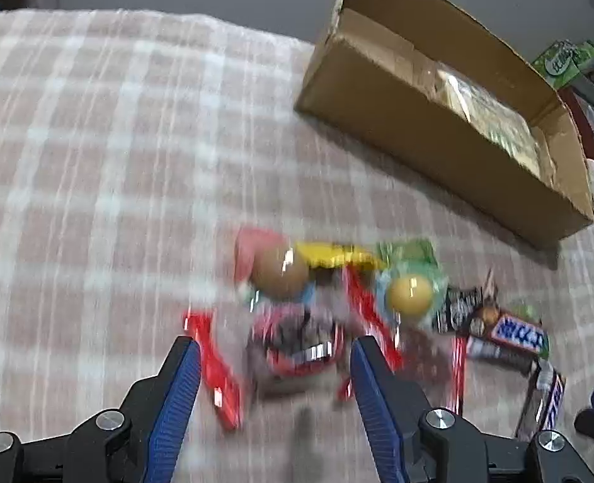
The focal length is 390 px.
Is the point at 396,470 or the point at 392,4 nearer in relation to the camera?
the point at 396,470

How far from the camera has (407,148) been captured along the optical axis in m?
0.243

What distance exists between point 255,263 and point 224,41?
162 mm

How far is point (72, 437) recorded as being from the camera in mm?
64

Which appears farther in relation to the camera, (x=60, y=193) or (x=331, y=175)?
(x=331, y=175)

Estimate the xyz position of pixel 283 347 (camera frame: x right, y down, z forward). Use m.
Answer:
(-0.005, 0.042, 0.149)

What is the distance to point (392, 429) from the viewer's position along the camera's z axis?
7.5 centimetres

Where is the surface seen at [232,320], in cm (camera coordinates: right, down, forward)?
(-3.0, 3.7, 17.6)

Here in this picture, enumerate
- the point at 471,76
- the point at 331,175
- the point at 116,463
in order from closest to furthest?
1. the point at 116,463
2. the point at 331,175
3. the point at 471,76

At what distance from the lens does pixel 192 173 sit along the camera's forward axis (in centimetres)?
19.5

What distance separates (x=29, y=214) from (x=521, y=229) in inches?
13.16

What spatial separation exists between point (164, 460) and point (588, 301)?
1.320ft

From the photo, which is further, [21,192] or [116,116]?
[116,116]

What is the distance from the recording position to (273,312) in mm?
158

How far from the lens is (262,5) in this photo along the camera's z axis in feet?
2.099

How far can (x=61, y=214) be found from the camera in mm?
160

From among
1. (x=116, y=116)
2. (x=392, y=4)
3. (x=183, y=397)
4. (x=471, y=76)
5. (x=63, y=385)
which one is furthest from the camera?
(x=471, y=76)

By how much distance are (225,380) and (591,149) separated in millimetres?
910

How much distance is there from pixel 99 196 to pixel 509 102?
0.385 m

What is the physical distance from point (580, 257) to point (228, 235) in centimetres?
36.2

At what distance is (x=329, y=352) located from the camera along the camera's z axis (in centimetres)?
15.1

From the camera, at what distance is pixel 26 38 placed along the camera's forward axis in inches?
7.14

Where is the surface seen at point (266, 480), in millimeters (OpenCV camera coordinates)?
(-12, 107, 150)
